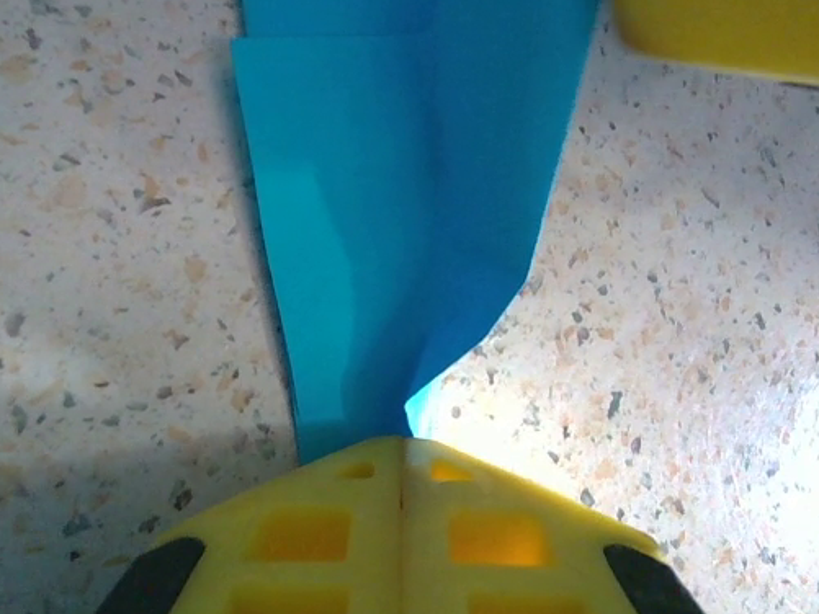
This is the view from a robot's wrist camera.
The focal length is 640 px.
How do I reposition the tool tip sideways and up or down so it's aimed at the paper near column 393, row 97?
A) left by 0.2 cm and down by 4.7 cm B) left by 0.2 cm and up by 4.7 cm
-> B
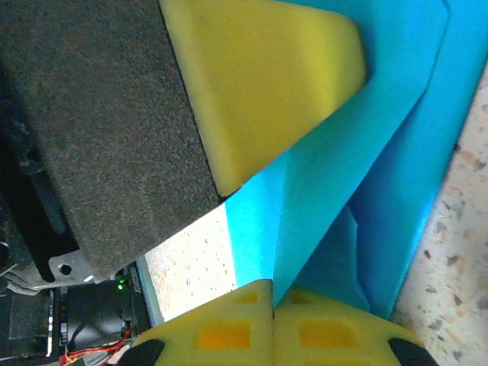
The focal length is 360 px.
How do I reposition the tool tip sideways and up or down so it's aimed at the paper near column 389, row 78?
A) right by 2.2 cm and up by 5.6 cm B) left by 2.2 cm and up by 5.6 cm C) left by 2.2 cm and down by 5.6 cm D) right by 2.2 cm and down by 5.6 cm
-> A
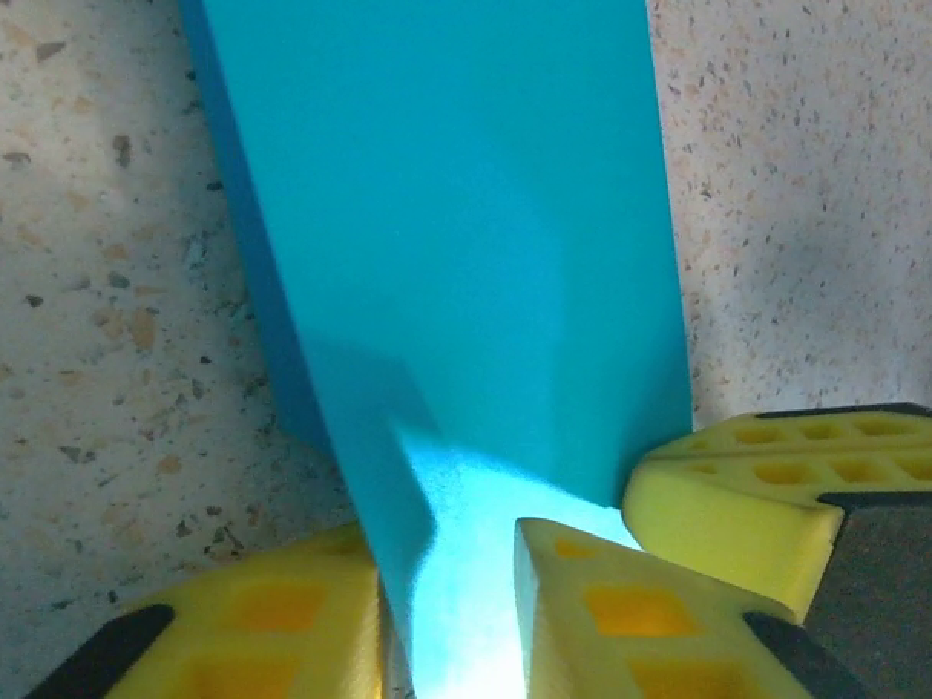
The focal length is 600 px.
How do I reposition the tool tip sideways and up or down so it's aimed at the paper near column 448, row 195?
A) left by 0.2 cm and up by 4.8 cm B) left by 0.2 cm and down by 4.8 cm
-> A
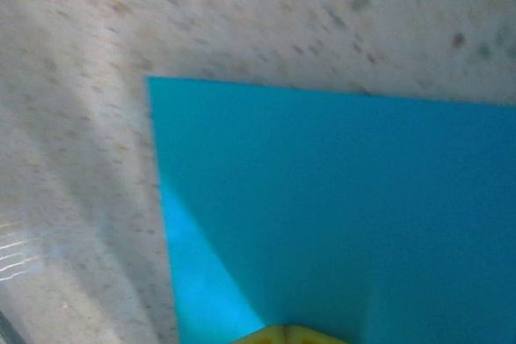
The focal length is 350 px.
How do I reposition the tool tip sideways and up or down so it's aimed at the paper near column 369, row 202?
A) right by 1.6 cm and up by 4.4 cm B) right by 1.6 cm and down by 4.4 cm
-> A
